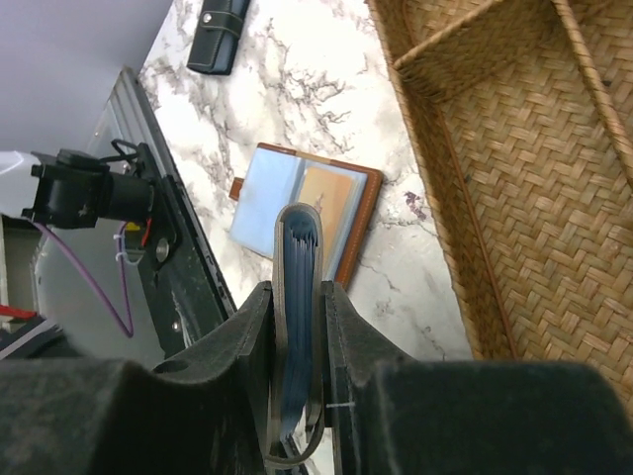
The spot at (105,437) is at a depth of 3.1 cm.
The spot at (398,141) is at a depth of 29.0 cm.
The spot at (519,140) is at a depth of 23.2 cm.
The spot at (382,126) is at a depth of 30.0 cm.
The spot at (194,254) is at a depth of 46.1 cm.
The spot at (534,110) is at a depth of 22.7 cm.
